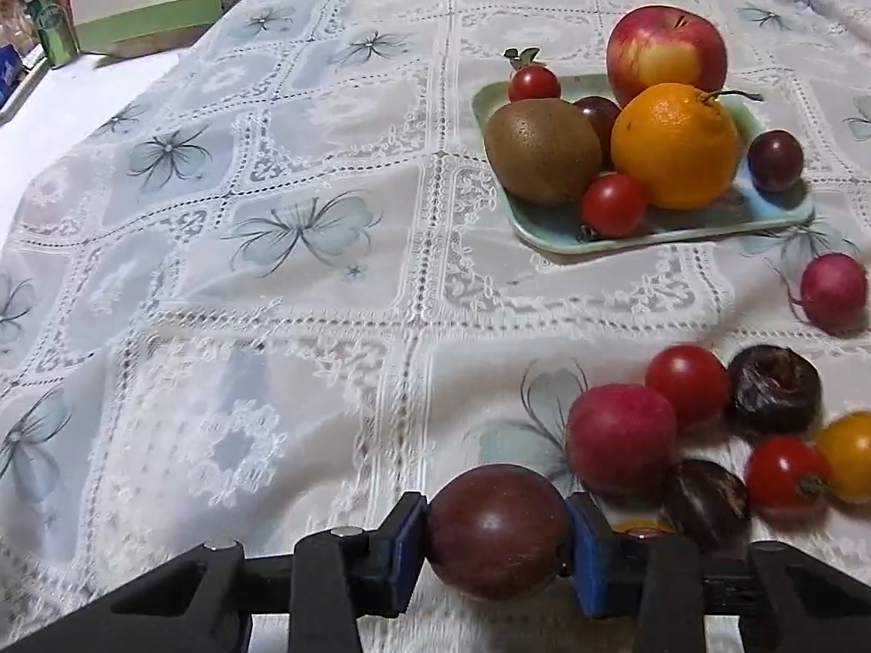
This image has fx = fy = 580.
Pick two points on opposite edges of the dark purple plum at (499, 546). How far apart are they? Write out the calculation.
Actual size ≈ 3.5 cm
Edge pixels: (499, 463), (499, 600)
Size in pixels = 600 - 463 = 137 px
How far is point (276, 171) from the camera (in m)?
0.327
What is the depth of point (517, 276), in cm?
27.2
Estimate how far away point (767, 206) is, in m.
0.314
